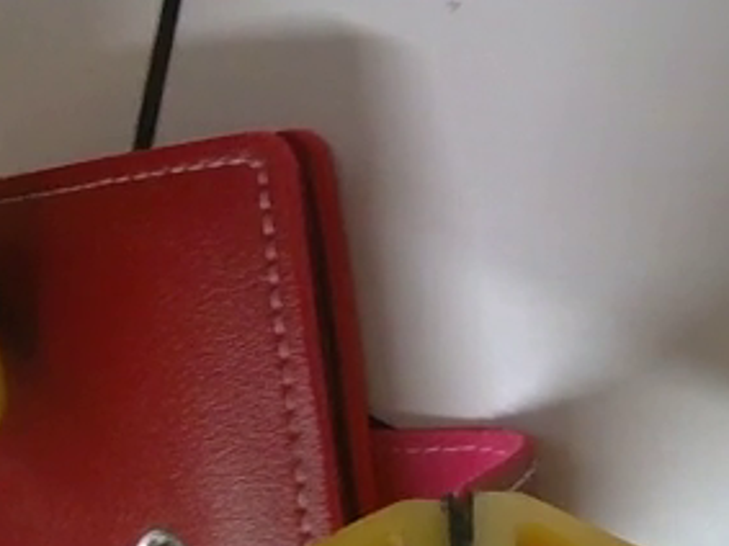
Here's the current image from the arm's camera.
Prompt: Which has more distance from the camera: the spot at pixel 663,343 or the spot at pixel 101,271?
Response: the spot at pixel 101,271

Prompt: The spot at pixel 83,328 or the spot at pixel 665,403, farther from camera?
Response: the spot at pixel 83,328

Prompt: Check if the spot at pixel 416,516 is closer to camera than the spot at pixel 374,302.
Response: yes

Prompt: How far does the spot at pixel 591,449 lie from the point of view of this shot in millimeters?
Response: 124 mm

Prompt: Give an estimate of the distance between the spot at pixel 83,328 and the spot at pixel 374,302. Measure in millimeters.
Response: 39 mm

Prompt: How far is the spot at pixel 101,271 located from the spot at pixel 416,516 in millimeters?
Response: 67 mm

